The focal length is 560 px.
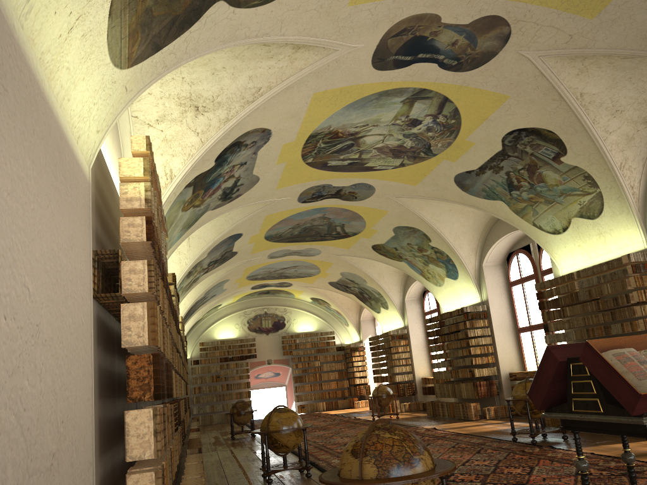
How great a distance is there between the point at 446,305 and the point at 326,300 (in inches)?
497

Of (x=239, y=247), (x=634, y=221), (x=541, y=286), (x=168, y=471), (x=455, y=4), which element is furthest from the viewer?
(x=239, y=247)

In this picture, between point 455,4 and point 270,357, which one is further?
point 270,357

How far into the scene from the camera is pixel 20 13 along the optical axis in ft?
11.3

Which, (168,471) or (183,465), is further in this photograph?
(183,465)

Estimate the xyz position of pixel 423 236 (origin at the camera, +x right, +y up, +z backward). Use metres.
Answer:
(3.61, 0.62, -20.19)

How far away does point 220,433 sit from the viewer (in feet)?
82.6

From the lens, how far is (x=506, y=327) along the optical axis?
776 inches

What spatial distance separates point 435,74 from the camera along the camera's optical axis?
1108cm

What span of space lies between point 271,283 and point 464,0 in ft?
79.1

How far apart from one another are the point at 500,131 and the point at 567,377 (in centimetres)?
804

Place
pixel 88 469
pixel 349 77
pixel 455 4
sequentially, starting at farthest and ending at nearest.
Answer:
pixel 349 77
pixel 455 4
pixel 88 469

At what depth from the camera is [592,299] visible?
14.3m

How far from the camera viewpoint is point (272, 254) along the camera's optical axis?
2457 cm

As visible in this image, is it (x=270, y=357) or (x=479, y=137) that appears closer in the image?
(x=479, y=137)

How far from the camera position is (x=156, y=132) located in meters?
9.69

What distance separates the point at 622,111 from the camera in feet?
38.1

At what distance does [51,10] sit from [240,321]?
32351 millimetres

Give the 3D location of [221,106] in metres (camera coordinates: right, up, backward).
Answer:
(-1.77, 2.56, -9.73)

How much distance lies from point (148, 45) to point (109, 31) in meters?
0.94

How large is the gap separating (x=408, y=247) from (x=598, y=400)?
1596cm

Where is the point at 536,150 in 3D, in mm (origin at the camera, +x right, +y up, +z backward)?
(5024, 2437, -13237)

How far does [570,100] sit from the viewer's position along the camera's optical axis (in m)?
11.3
